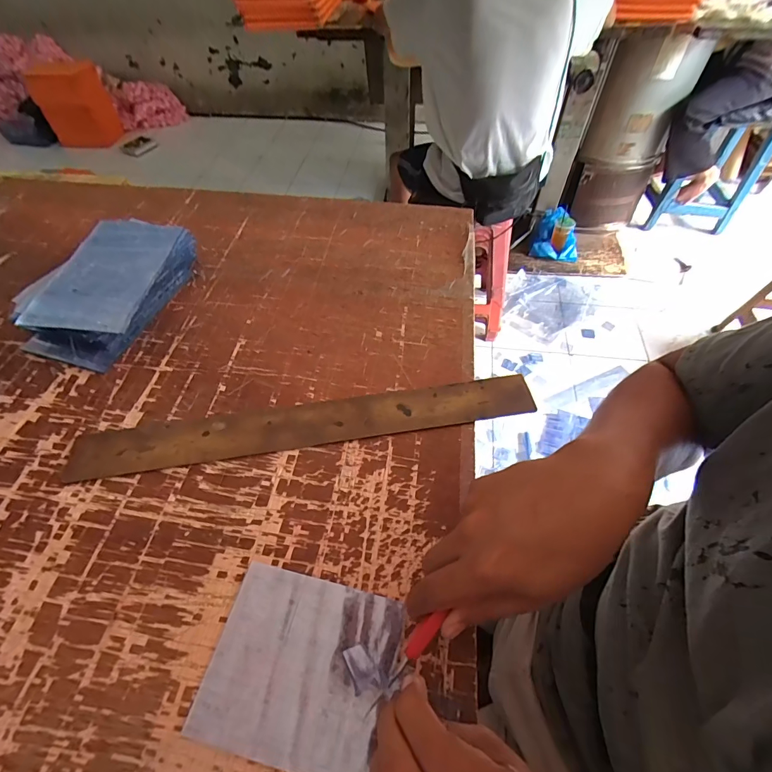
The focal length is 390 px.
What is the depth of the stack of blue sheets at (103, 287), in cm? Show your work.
Endpoints: (168, 225), (44, 358)
Real size ≈ 21.0 cm
Apparent size = √((168 − 44)² + (358 − 225)²) = 182 px
Distance from the camera = focal length × real size / apparent size = 390 × 21.0 / 182 = 45.0 cm
